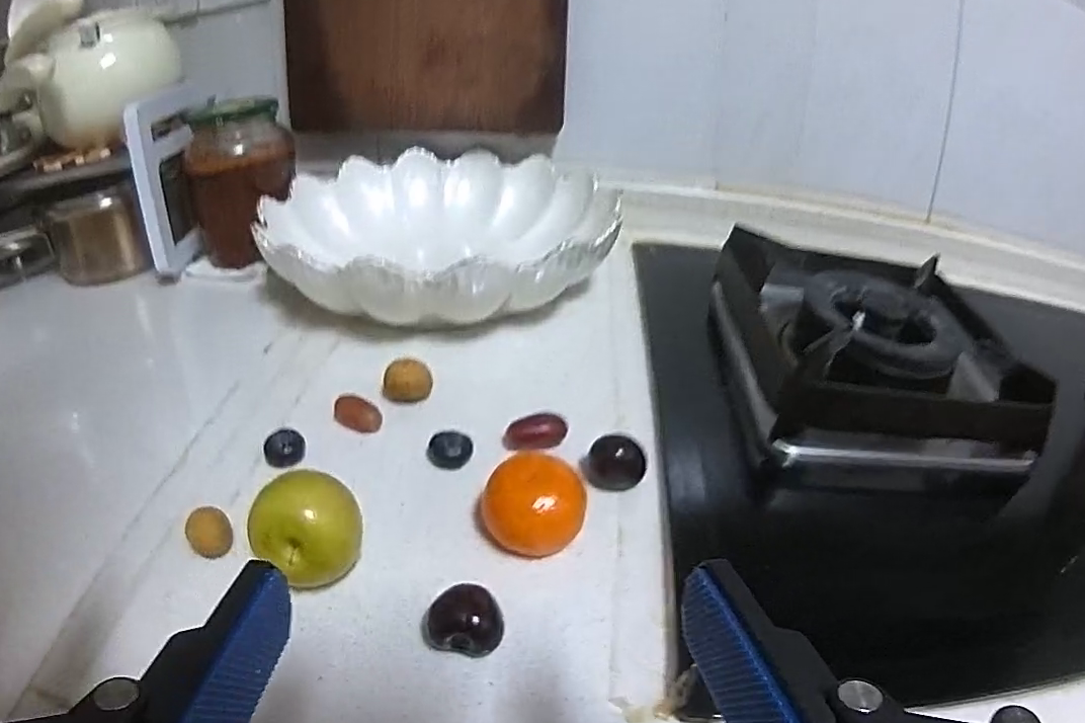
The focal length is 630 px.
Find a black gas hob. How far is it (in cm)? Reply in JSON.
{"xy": [952, 627], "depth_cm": 20.8}
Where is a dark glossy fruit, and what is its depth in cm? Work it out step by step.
Position in the image: (464, 618)
Endpoints: (427, 611), (503, 627)
Apparent span = √((503 - 427)² + (627 - 611)²) = 78 px
Actual span ≈ 2.9 cm
Depth = focal length × actual span / apparent span = 630 × 2.9 / 78 = 23.4 cm
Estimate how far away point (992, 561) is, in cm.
23.4
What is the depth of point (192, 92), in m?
0.499
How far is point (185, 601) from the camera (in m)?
0.242
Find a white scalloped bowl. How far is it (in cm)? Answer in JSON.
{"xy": [418, 243], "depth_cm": 54.0}
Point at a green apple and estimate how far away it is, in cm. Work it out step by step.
Position in the image: (306, 527)
Endpoints: (262, 488), (353, 565)
Apparent span = √((353 - 262)² + (565 - 488)²) = 119 px
Actual span ≈ 4.8 cm
Depth = focal length × actual span / apparent span = 630 × 4.8 / 119 = 25.4 cm
